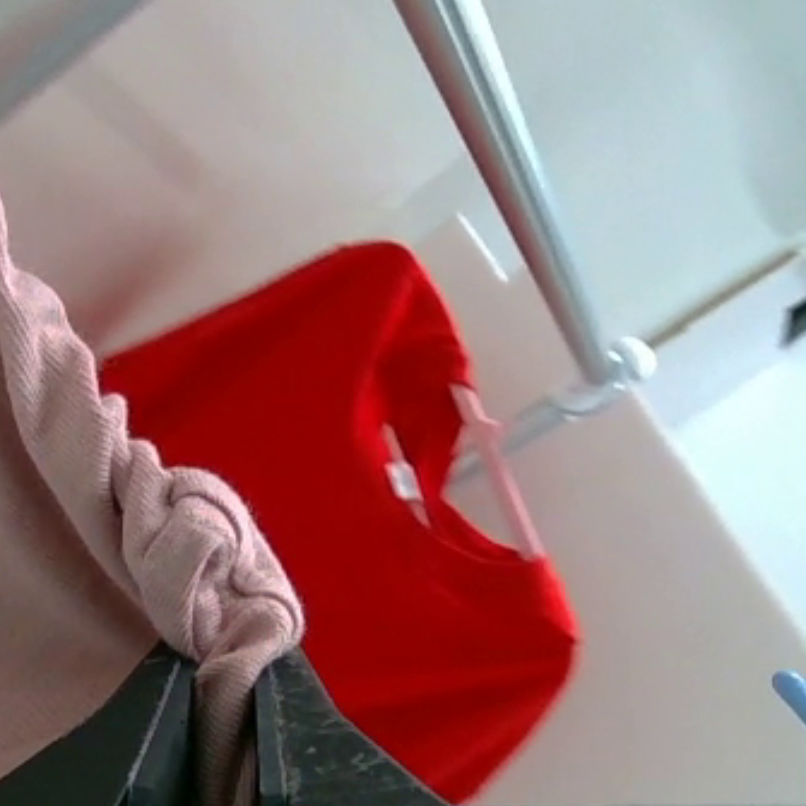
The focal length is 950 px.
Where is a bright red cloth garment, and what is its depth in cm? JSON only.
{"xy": [441, 636], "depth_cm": 57.3}
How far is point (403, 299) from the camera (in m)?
0.629
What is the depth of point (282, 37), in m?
0.583
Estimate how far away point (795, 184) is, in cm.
119.7
